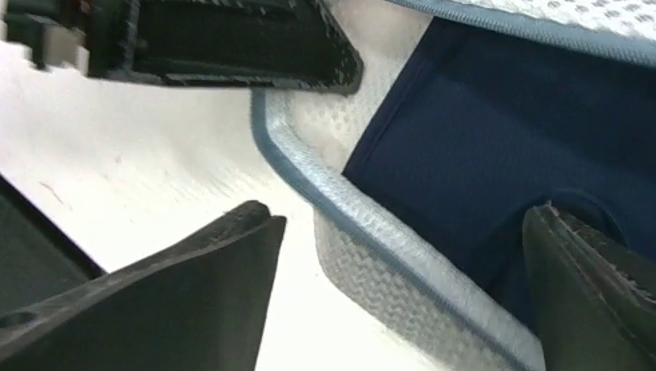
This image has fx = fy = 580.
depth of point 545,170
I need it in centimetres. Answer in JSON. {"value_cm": 16.0}
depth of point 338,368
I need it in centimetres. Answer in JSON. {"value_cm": 24.6}
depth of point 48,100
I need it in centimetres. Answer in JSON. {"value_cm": 30.2}
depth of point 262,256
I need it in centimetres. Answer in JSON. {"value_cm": 13.5}
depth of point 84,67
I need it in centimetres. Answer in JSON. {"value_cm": 16.1}
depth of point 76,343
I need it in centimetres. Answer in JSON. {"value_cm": 6.8}
